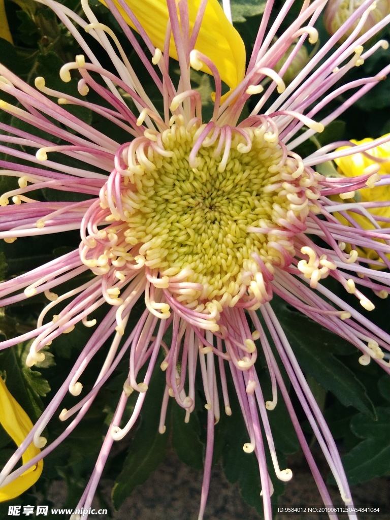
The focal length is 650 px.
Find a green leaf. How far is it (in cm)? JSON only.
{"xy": [143, 444], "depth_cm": 20.9}
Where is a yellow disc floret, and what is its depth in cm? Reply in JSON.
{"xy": [214, 208], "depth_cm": 17.5}
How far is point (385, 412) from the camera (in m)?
0.219
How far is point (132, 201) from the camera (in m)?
0.167
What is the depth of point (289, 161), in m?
0.165
